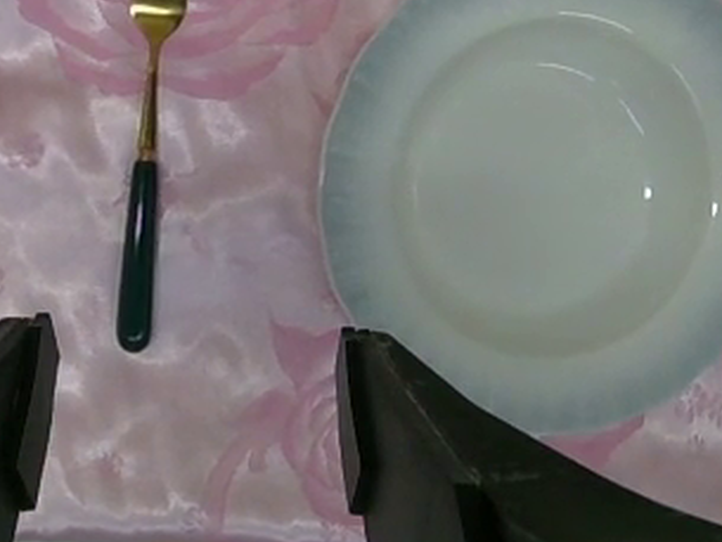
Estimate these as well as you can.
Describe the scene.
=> A round, pale dish with a bluish rim sits on a shiny pink cloth with a rose pattern. To its left lies a gold utensil with a dark green handle, its top cut off by the edge of the photo. The black jaws of a gripper reach in from the bottom.
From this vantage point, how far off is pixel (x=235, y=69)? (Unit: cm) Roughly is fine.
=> 39
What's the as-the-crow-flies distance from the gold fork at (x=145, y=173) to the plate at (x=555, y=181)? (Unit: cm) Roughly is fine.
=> 19
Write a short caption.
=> Gripper over a table setting
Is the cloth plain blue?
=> No, it's pink with a floral pattern.
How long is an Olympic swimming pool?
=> 50 metres
